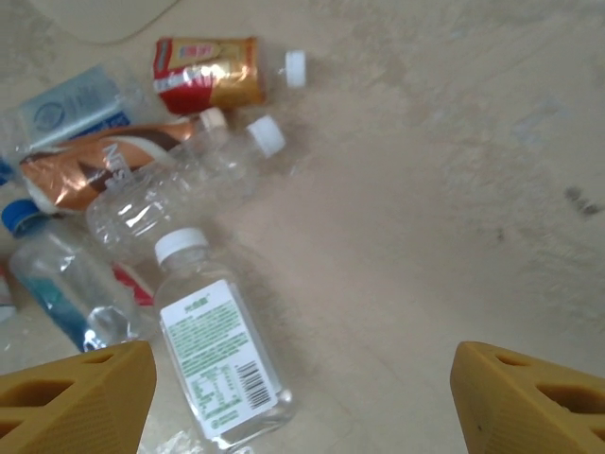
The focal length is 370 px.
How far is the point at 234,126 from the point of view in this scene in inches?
13.95

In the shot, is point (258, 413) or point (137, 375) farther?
point (258, 413)

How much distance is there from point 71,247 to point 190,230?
0.300 feet

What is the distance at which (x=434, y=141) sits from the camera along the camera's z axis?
0.333 meters

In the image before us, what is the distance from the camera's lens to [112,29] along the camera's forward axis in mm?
399

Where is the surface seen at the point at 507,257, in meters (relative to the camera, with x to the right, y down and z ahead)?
(0.166, 0.026, 0.297)

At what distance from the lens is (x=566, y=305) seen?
0.927 ft

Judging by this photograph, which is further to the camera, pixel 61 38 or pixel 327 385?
pixel 61 38

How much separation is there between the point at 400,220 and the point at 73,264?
0.259 meters

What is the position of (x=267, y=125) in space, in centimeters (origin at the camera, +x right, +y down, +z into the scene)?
(-2.7, -8.0, 30.0)

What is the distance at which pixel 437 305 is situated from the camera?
29.1cm

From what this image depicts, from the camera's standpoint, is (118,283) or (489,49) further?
(489,49)

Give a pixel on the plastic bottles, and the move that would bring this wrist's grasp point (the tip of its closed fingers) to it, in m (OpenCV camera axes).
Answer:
(214, 363), offset (-0.059, 0.061, 0.159)

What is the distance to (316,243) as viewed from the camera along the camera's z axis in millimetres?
314

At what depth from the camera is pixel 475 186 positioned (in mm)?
317

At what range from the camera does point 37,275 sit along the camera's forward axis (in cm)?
27.4

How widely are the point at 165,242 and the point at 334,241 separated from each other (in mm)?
134

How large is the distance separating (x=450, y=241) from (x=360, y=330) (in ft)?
0.340
